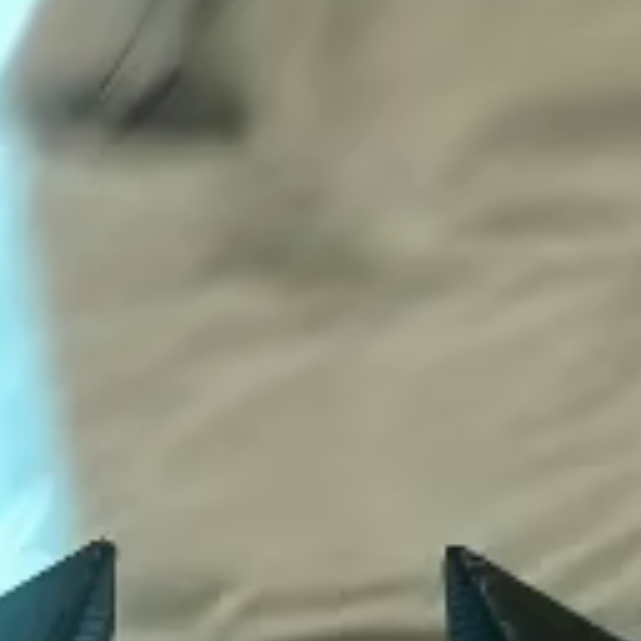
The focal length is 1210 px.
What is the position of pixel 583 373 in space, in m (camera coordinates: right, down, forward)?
(0.068, 0.014, 0.311)

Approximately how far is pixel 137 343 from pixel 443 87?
0.083 metres

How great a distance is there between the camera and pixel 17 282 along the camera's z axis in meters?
0.241

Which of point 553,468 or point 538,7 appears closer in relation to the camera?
point 538,7

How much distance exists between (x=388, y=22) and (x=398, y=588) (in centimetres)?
17.3

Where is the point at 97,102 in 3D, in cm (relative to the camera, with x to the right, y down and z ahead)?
(-4.1, -4.0, 22.4)

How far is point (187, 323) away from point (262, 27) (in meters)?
0.068

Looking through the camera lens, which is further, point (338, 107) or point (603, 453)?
point (603, 453)

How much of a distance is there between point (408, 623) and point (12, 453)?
14.2 cm

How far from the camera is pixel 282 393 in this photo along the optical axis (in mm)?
283

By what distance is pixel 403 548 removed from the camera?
13.08 inches

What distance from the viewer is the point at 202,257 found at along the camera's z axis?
252 mm

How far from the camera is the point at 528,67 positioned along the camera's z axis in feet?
0.816

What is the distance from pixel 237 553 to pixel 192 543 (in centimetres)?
1.4

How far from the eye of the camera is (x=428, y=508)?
32.5 centimetres

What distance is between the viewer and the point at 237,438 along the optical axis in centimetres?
28.7

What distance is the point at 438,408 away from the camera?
303mm

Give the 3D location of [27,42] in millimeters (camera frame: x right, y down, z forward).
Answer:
(-51, -48, 212)

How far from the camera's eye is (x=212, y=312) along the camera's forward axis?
26.2 cm

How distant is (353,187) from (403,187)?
1.1 centimetres
